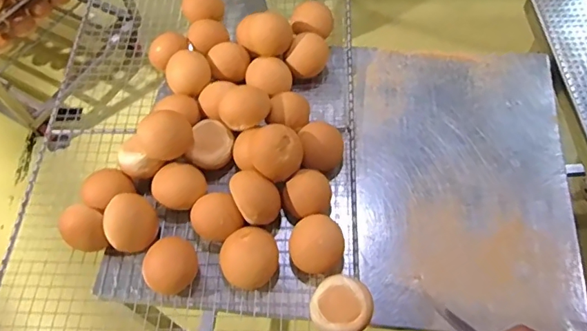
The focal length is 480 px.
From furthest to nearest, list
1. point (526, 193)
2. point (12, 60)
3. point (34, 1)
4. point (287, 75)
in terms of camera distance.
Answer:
point (12, 60) > point (34, 1) > point (287, 75) > point (526, 193)

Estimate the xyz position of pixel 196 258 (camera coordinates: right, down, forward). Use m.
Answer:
(-0.142, 0.136, 0.707)

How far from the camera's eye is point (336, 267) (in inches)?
26.43

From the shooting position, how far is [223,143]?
0.756 metres

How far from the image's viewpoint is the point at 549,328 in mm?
627

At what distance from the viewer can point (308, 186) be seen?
27.45 inches

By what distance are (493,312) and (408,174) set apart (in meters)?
0.234

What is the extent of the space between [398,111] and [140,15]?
1345 millimetres

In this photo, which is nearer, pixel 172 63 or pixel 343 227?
pixel 343 227

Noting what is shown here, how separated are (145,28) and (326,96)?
1.237 meters

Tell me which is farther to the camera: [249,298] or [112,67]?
[112,67]

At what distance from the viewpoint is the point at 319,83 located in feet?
2.799

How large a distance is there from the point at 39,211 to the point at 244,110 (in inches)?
14.19

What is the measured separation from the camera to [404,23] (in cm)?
225.3

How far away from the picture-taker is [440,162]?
2.507 ft

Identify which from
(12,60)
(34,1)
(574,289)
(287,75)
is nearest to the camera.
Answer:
(574,289)

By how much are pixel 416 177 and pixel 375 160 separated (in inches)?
2.72

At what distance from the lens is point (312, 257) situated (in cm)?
65.9

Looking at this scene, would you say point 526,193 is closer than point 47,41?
Yes

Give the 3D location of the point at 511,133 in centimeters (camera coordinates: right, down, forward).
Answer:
(35.9, -5.3, 78.3)

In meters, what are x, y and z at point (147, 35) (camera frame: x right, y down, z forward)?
(-0.553, -0.493, 1.830)

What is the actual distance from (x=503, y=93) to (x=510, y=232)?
0.253 metres

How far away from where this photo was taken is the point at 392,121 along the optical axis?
2.654 ft
